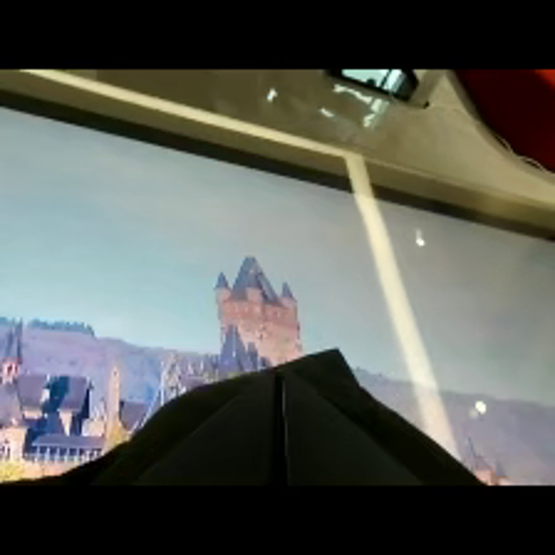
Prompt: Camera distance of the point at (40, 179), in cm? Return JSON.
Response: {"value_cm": 71.6}

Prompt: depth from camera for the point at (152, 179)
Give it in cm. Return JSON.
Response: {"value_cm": 78.6}

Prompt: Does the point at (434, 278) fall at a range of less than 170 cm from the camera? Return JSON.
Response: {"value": true}

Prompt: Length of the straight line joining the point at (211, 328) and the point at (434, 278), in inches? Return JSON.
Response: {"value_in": 14.9}

